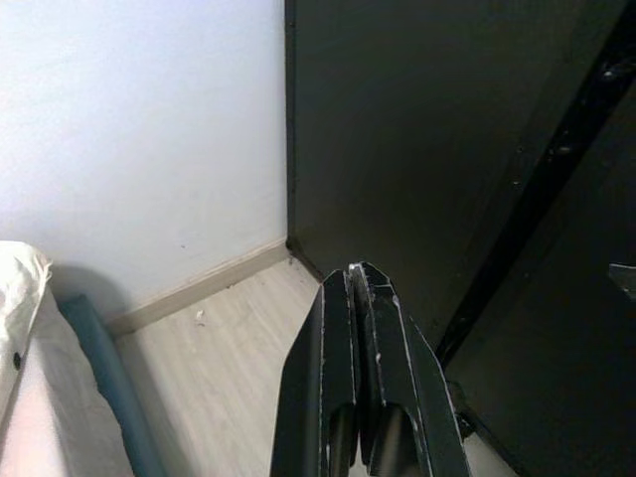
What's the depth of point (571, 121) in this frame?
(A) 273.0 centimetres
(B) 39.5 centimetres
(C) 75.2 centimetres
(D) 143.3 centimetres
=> B
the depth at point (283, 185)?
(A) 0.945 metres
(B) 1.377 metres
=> A
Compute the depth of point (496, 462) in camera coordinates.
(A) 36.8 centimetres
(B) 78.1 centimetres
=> B
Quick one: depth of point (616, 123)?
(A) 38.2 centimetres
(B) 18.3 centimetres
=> A
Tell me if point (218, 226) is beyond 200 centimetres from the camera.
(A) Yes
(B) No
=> B
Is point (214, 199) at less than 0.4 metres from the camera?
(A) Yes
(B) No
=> B
